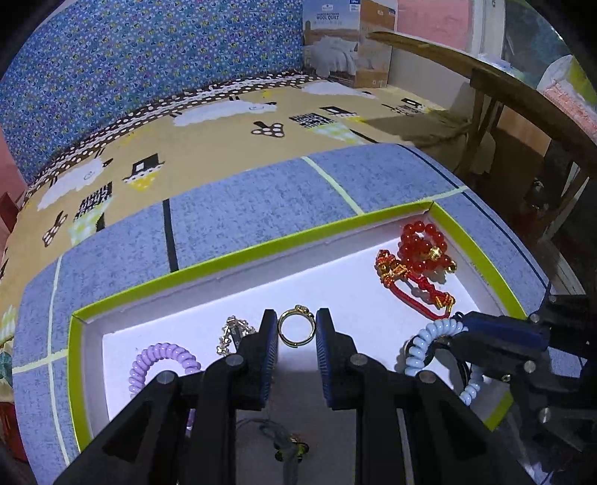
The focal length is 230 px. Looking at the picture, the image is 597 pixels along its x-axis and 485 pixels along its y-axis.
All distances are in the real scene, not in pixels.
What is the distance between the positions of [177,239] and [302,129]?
42.6 cm

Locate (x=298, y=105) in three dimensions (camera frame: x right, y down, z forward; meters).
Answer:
(0.011, -0.479, 0.615)

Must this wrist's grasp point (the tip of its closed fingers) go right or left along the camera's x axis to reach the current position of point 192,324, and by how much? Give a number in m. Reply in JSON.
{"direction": "left", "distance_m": 0.062}

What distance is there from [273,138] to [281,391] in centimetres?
46.0

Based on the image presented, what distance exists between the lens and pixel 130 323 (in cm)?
11.7

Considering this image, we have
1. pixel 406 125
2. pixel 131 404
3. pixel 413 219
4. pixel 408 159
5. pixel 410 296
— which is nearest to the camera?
pixel 131 404

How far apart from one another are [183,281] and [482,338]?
0.163 metres

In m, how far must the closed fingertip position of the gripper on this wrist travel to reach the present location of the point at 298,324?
0.005

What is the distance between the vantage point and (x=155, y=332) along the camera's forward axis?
0.121 metres

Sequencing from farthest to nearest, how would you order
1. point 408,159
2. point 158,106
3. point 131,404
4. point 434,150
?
point 158,106 → point 434,150 → point 408,159 → point 131,404

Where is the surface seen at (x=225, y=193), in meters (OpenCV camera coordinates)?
(-0.065, -0.059, 0.203)

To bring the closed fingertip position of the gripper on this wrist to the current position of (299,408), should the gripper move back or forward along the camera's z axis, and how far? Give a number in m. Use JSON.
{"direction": "back", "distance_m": 0.030}

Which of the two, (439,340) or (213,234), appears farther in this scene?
(213,234)

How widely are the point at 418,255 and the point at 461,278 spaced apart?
46mm

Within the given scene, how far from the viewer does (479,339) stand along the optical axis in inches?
3.16

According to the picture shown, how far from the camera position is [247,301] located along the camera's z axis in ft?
0.452

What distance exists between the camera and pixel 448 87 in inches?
27.25

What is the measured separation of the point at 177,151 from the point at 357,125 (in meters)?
0.440

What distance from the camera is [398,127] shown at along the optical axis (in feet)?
1.664

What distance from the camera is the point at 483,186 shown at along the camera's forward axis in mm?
764

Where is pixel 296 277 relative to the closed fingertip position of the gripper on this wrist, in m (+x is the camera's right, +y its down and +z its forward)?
(0.001, -0.021, 0.017)

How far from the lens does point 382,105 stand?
2.186ft

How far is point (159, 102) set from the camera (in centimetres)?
75.7

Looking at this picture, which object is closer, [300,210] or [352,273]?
[352,273]

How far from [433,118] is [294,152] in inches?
23.83

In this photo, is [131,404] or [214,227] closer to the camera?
[131,404]

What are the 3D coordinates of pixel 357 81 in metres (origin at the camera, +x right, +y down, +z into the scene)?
(0.293, -0.826, 0.822)
